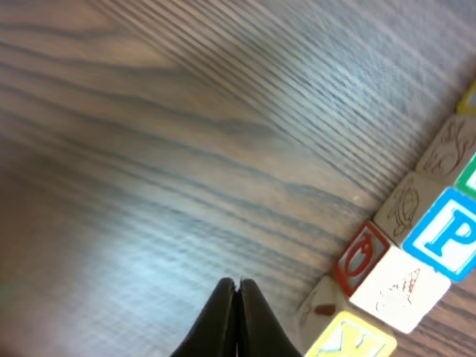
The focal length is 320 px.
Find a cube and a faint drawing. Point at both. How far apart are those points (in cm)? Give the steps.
Cube: pixel (443, 228), depth: about 12.3 cm
Faint drawing: pixel (405, 205), depth: about 13.6 cm
Offset in the image plane: about 1.1 cm
Depth offset = 13.6 - 12.3 = 1.3 cm
Distance = sqrt(offset in the image plane^2 + depth offset^2) = sqrt(1.1^2 + 1.3^2) = 1.7 cm
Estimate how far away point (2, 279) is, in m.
0.173
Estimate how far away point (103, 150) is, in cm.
15.3
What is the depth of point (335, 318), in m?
0.135
